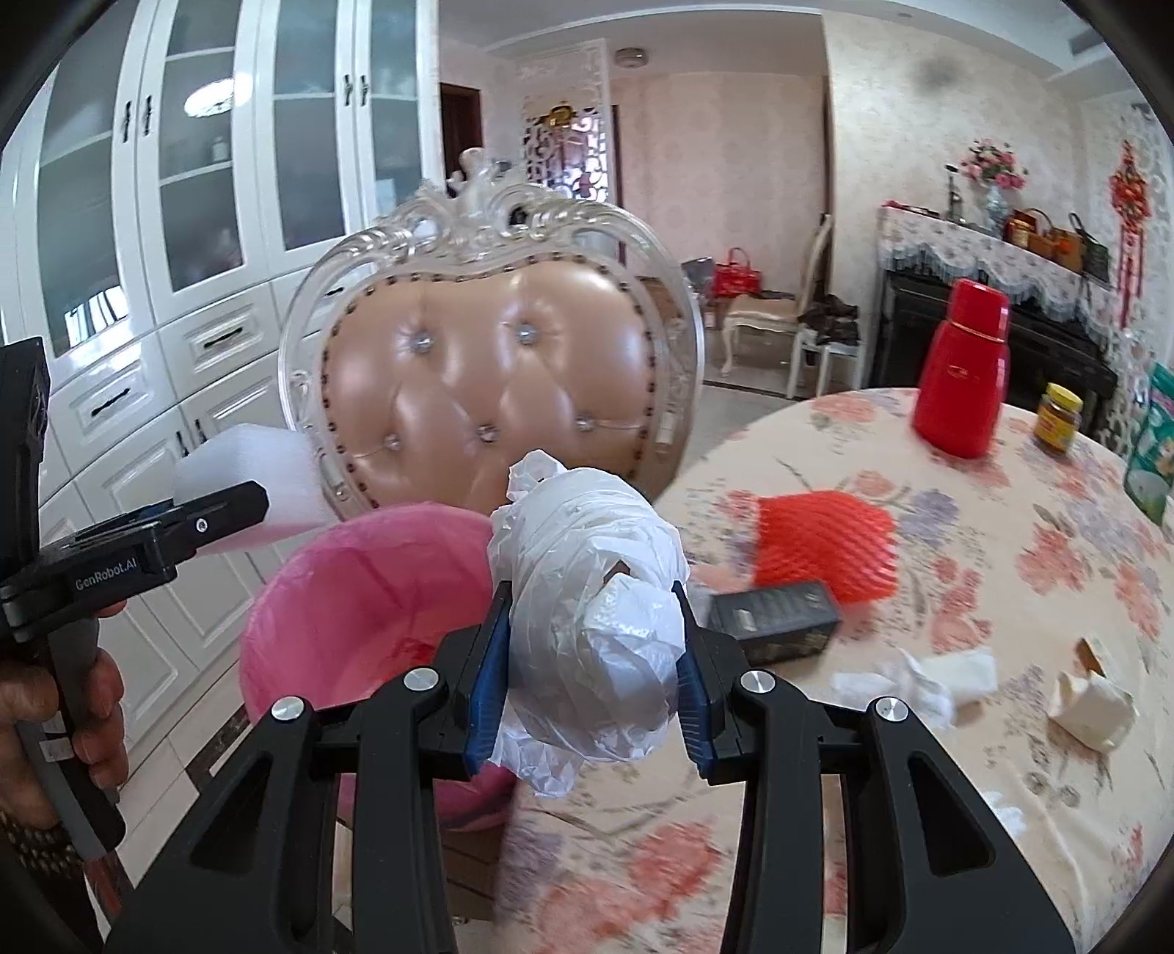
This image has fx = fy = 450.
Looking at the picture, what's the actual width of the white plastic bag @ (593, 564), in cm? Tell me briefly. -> Width-wise, the white plastic bag @ (593, 564) comes in at 3.9 cm.
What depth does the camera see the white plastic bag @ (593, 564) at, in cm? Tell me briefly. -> The white plastic bag @ (593, 564) has a depth from the camera of 10.1 cm.
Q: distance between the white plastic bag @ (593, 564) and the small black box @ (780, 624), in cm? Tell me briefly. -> The white plastic bag @ (593, 564) and the small black box @ (780, 624) are 20.2 cm apart.
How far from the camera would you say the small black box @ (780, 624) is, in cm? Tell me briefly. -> Relative to the camera, the small black box @ (780, 624) sits at a depth of 25.2 cm.
